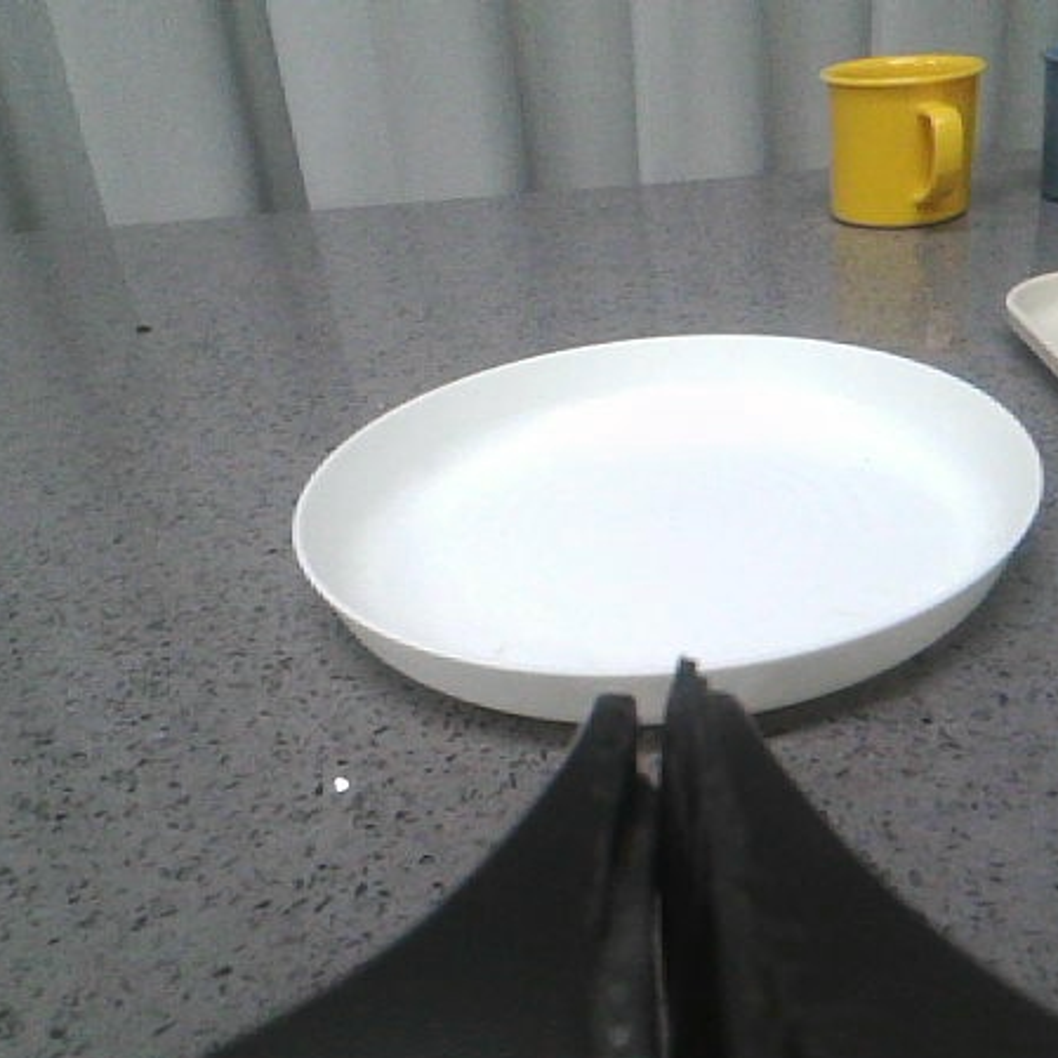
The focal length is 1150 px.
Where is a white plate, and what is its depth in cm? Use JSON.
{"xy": [781, 512], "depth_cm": 30.7}
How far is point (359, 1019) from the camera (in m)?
0.063
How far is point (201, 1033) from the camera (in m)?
0.176
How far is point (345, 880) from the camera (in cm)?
20.2
